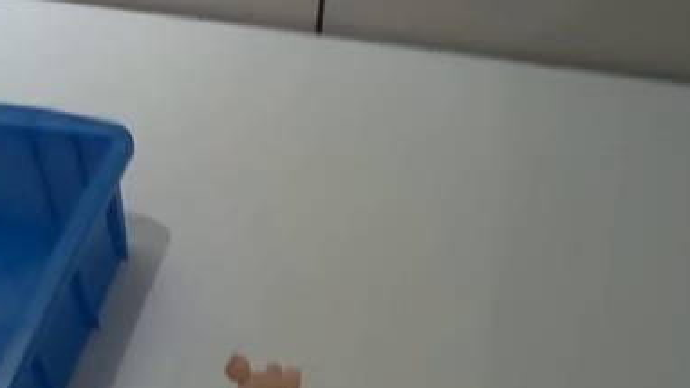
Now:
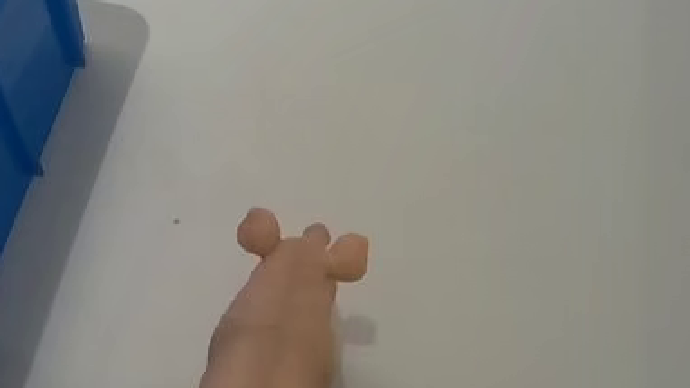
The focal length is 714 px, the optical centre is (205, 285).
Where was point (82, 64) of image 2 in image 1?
[125, 258]
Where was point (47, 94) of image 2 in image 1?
[106, 278]
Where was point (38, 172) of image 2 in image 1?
[96, 327]
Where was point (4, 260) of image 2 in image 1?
[74, 383]
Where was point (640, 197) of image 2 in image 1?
[487, 353]
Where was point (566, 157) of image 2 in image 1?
[441, 326]
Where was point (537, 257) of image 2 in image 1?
out of view
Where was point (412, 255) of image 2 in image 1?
[337, 386]
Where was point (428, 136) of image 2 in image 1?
[352, 310]
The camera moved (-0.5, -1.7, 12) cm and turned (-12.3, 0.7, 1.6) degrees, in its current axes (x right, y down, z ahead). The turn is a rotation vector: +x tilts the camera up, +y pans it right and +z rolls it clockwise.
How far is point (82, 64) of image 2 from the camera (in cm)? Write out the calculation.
Match in image 1: (125, 258)
Lens distortion: small
Corrected for the turn = (125, 258) rotated by (12.3, -0.7, -1.6) degrees = (111, 103)
Parallax in y = 103 − 64 = 39 px
Pixels from centre = 103 − 285 = -182 px
Depth = (focal length × move down − pixels from centre × move ahead) / parallax = (714 × (-1.7) − (-182) × 12) / 39 = (-1213.8 − (-2184)) / 39 = 970.2 / 39 = 24.9 cm
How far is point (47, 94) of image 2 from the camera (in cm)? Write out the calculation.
Match in image 1: (106, 278)
Lens distortion: small
Corrected for the turn = (106, 278) rotated by (12.3, -0.7, -1.6) degrees = (92, 125)
Parallax in x = 92 − 47 = 45 px
Pixels from centre = 92 − 205 = -113 px
Depth = (focal length × move right − pixels from centre × move ahead) / parallax = (714 × (-0.5) − (-113) × 12) / 45 = (-357 − (-1356)) / 45 = 999 / 45 = 22.2 cm
